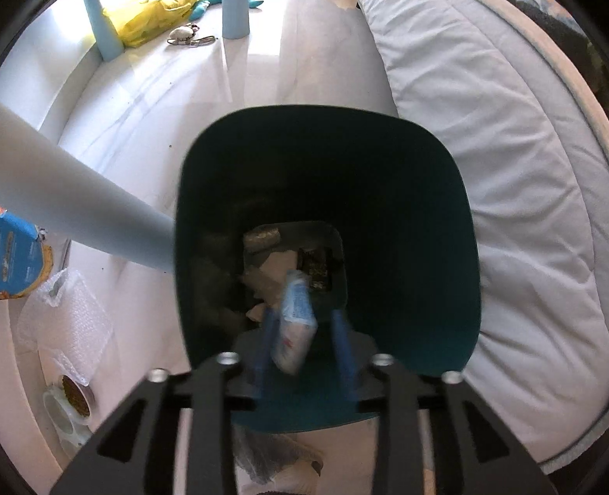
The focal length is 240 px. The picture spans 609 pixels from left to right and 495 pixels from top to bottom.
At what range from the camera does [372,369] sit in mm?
76

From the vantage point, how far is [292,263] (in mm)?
394

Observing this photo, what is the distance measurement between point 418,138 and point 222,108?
1.435 feet

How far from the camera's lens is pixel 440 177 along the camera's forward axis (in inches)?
7.36

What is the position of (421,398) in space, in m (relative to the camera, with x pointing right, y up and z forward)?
(0.040, -0.050, 0.061)

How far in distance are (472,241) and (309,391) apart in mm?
187

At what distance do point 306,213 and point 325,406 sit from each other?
29.2 cm

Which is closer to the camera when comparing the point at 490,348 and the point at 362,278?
the point at 490,348

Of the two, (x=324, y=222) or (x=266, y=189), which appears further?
(x=324, y=222)

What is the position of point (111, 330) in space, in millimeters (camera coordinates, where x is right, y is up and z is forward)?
(-380, -159, 334)

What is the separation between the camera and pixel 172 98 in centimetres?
42.4

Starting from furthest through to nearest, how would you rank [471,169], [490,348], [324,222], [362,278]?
[324,222]
[362,278]
[471,169]
[490,348]

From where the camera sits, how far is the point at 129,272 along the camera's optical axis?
360mm

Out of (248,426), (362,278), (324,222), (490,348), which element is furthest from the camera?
(324,222)

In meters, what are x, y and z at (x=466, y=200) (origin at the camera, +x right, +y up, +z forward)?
(0.138, 0.041, 0.167)

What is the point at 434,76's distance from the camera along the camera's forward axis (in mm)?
199

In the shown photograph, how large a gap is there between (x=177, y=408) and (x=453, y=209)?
23.5 centimetres

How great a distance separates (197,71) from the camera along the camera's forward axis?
44.4 centimetres

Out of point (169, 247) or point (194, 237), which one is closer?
point (194, 237)

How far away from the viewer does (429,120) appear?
0.223 m

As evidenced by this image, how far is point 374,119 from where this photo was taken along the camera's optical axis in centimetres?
16.6

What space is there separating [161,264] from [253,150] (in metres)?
0.214

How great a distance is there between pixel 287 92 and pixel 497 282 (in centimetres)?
54.2
